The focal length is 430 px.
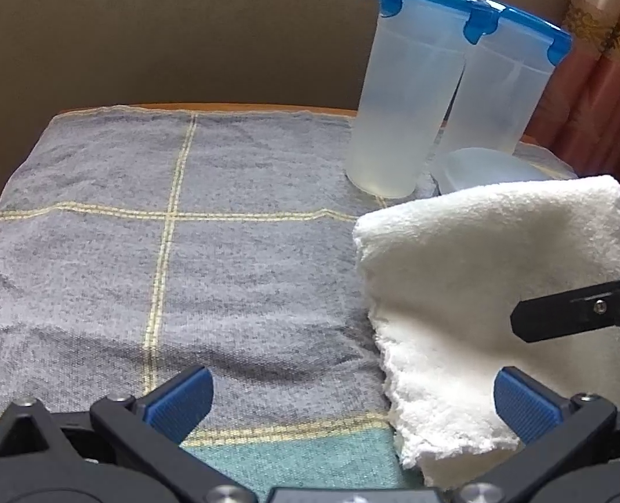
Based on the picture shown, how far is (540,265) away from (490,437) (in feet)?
0.28

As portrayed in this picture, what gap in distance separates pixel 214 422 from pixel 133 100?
1.811ft

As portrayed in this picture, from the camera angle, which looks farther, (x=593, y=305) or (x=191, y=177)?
(x=191, y=177)

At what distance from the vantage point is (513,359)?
0.646 ft

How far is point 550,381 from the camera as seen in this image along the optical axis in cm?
18.8

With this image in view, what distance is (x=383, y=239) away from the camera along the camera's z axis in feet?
0.71

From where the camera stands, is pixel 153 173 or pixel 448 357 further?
pixel 153 173

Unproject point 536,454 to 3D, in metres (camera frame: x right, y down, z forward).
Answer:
(0.040, 0.037, 0.064)

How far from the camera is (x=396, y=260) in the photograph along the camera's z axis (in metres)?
0.21

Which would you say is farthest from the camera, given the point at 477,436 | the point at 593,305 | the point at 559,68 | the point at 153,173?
the point at 559,68

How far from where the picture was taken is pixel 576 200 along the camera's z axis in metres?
0.18

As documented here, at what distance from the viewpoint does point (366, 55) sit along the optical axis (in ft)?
2.02

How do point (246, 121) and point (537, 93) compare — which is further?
point (246, 121)

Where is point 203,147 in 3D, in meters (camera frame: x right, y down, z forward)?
(-0.090, -0.088, 0.351)

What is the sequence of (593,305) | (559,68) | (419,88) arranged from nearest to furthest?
(593,305) → (419,88) → (559,68)

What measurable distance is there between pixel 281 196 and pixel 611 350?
0.24m

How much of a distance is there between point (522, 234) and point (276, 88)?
20.58 inches

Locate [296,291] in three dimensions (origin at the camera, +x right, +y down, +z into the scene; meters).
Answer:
(-0.008, 0.023, 0.252)

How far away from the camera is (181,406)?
0.11 meters

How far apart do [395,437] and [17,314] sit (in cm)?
21.0

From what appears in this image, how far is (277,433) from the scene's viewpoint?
186mm

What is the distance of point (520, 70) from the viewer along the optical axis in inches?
10.80

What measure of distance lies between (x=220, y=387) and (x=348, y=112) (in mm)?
340
